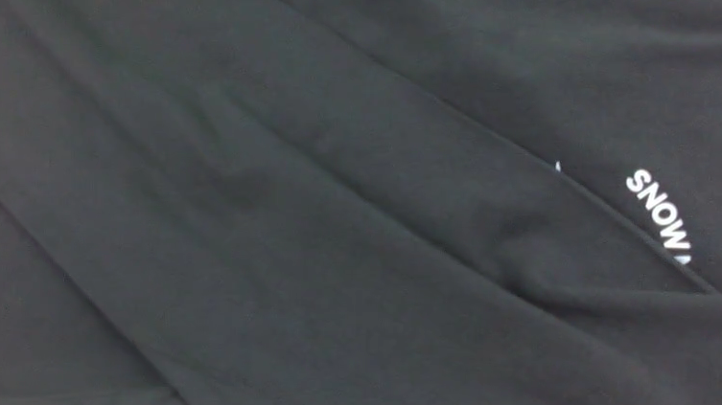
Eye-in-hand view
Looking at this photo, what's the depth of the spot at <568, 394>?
About 344 mm

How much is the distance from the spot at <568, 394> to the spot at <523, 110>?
About 123 mm

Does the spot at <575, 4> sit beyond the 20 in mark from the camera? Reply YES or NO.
NO

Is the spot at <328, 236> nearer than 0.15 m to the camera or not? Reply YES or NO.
NO

